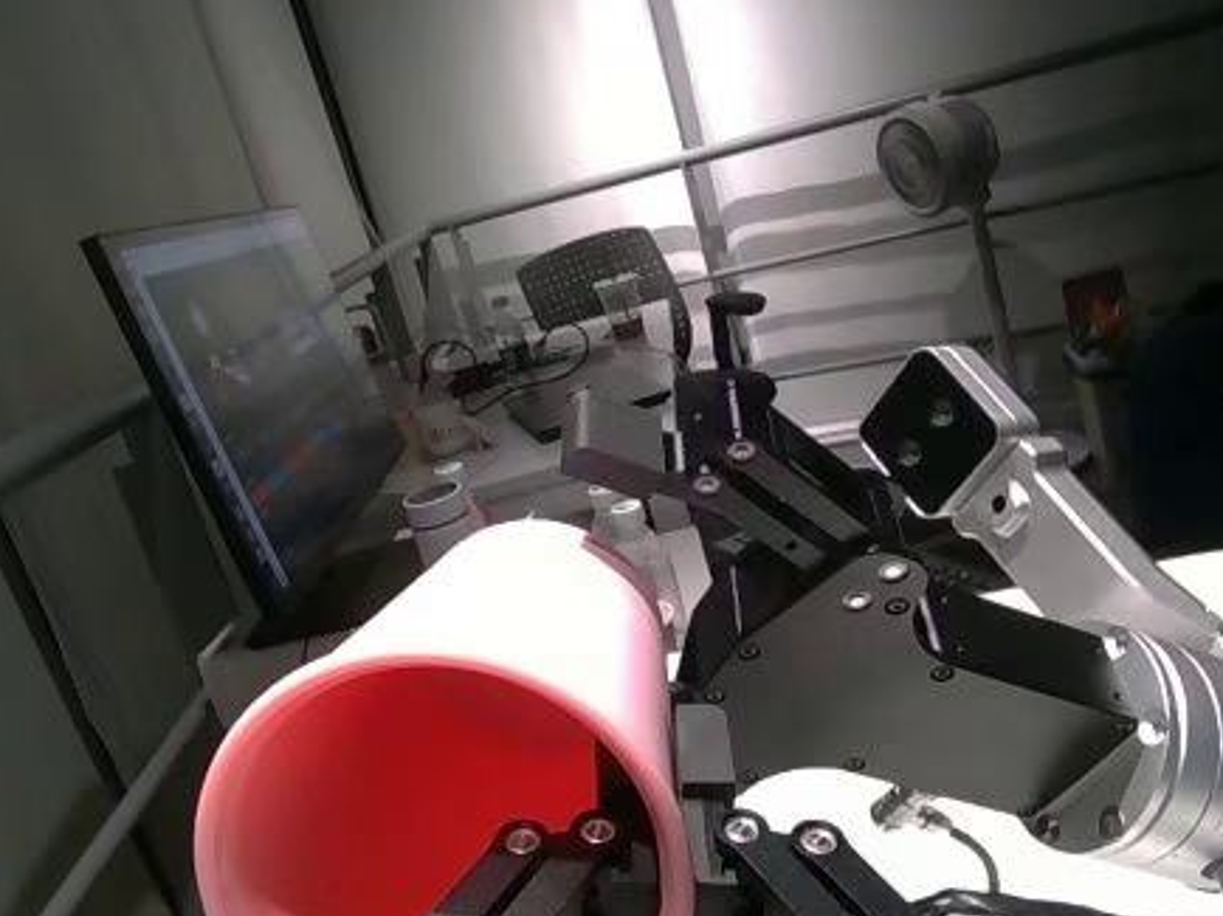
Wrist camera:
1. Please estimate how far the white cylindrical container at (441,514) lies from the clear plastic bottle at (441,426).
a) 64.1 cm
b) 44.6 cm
a
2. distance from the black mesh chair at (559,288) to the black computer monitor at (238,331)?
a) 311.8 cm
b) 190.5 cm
b
